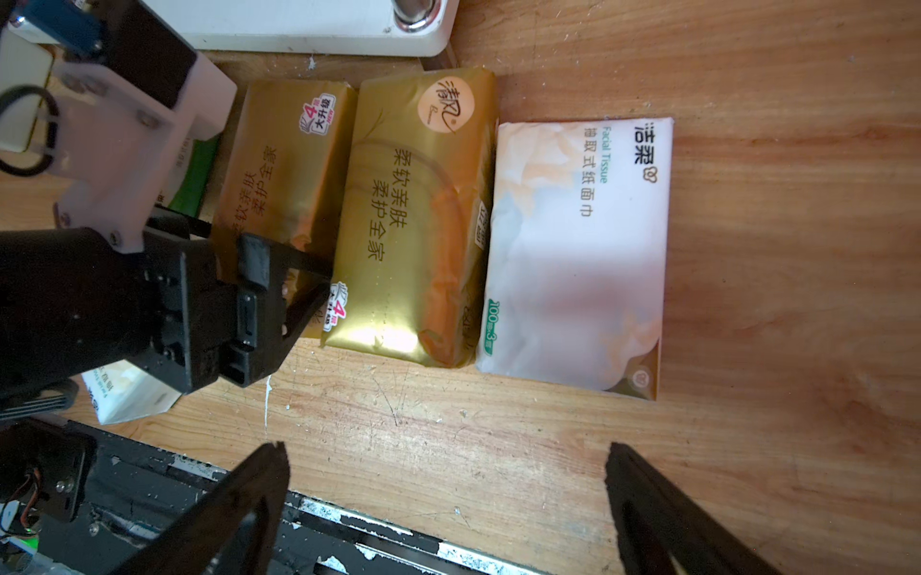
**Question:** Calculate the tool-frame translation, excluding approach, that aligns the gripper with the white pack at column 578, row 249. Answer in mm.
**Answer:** right 63, up 28

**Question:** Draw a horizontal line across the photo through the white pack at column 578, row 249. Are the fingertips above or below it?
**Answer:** below

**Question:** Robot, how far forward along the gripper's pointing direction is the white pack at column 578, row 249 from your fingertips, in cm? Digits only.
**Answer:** 9

